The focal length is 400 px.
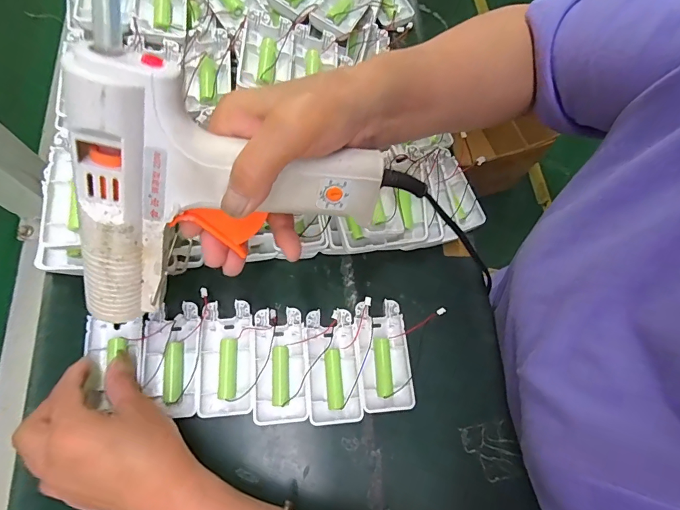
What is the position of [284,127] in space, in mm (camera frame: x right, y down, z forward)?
(-26, -60, 188)

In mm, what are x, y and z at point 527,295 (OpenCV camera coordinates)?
(133, 29, 282)

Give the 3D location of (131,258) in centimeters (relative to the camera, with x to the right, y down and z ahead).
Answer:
(-12.2, 0.2, 23.3)

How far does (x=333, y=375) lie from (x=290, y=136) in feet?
0.721

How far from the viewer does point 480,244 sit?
4.111ft

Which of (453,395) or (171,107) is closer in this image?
(171,107)

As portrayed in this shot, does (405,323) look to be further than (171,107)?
Yes

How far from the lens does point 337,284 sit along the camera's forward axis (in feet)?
1.251

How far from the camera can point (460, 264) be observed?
392mm

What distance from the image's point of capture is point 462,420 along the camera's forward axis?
13.68 inches

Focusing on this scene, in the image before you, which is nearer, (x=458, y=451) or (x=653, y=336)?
(x=653, y=336)

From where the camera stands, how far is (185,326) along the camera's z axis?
0.354 metres

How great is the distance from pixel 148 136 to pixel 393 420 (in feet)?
0.938

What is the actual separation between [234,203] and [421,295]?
0.231m

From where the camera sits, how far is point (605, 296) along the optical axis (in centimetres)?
22.5

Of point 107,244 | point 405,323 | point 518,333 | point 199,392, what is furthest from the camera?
point 405,323

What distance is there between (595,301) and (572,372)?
0.045 m

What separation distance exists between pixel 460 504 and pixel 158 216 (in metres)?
0.317

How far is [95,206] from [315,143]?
12.2cm

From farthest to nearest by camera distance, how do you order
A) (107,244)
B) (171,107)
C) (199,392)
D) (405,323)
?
(405,323)
(199,392)
(107,244)
(171,107)

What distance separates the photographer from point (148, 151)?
0.197m

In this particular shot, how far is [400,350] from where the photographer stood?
35.6 centimetres

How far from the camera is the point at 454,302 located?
379 mm
